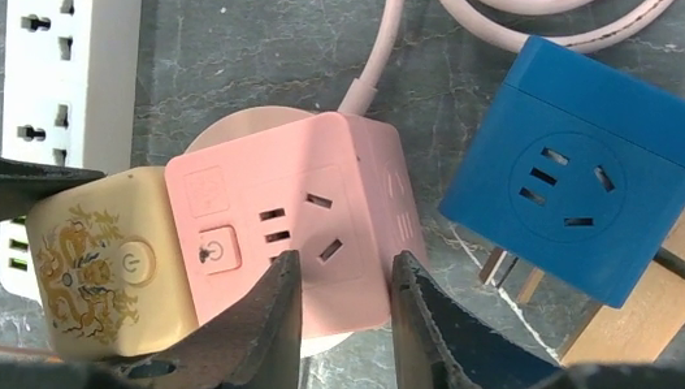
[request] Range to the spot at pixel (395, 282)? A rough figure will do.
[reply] 5 inches from the camera.
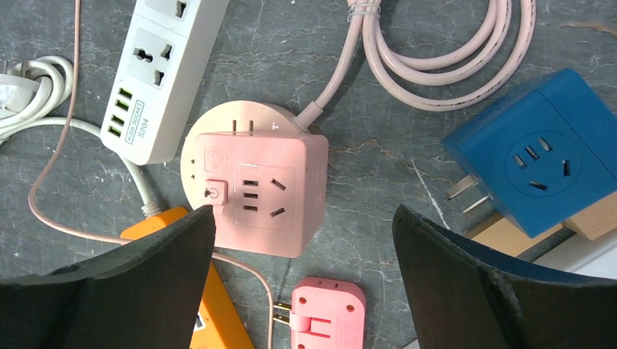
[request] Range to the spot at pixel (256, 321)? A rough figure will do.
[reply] 11 inches from the camera.
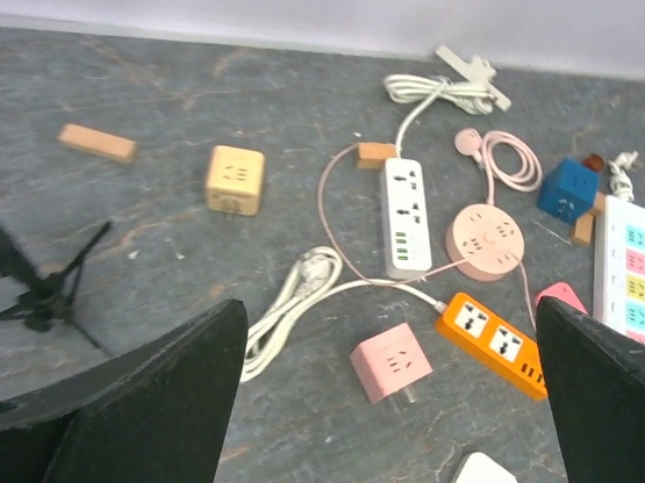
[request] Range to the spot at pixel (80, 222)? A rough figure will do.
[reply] 23 inches from the camera.
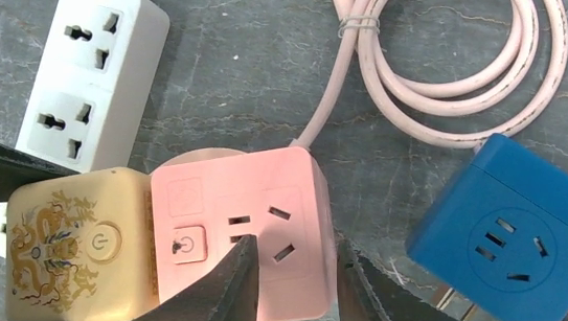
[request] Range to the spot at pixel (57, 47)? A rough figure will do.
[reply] 10 inches from the camera.
